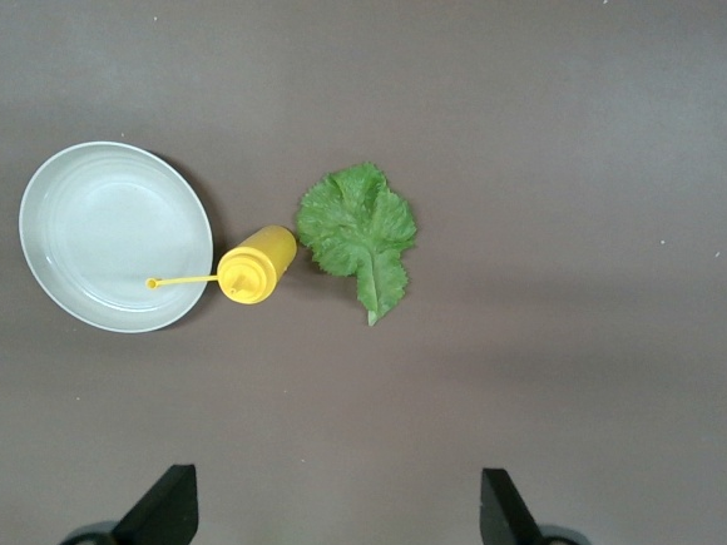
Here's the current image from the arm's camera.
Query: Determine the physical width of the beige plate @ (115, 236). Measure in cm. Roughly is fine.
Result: Approximately 20 cm
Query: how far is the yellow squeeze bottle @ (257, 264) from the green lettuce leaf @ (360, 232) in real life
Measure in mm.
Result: Approximately 157 mm
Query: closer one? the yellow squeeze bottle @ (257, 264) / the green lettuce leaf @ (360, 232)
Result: The yellow squeeze bottle
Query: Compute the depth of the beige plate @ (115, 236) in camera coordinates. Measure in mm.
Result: Approximately 515 mm
